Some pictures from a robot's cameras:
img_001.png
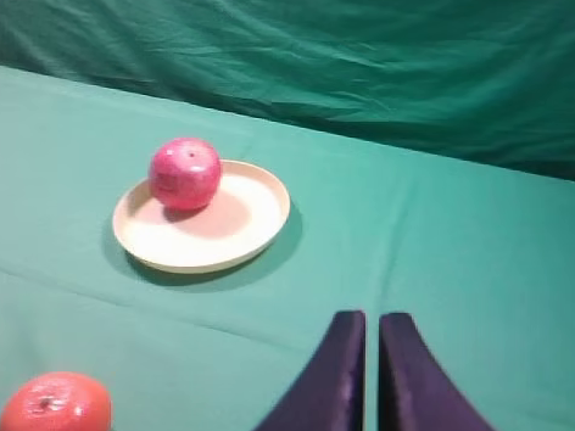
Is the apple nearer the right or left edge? left
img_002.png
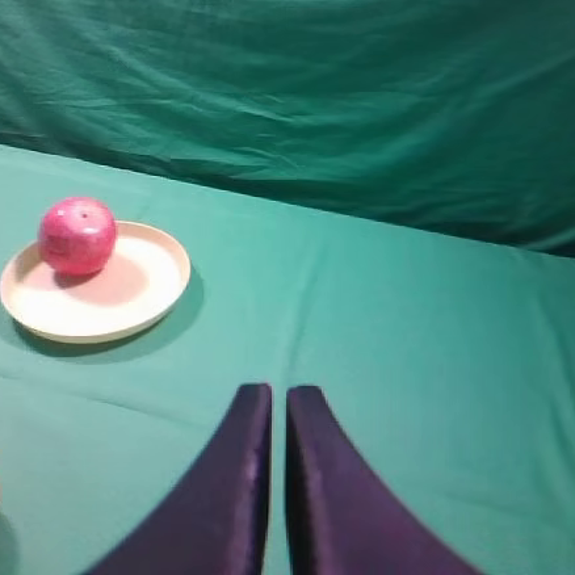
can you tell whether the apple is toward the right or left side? left
